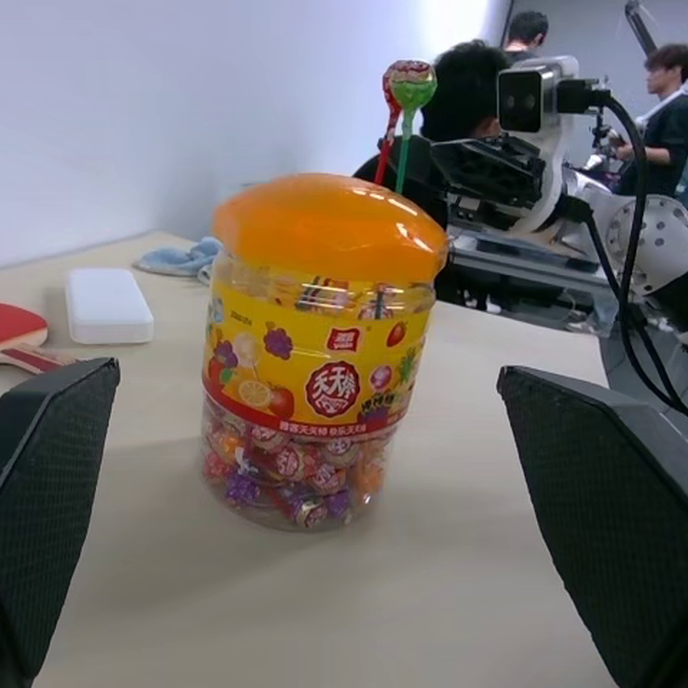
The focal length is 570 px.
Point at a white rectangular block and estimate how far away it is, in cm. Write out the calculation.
Pixel: (108, 304)
Opposite edges: (66, 306), (148, 306)
Apparent span = 148 - 66 = 82 px
Physical span ≈ 8.1 cm
Depth = focal length * physical span / apparent span = 570 * 8.1 / 82 = 56.3 cm
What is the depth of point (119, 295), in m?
0.613
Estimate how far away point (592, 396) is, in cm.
7.9
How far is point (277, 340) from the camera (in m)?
0.310
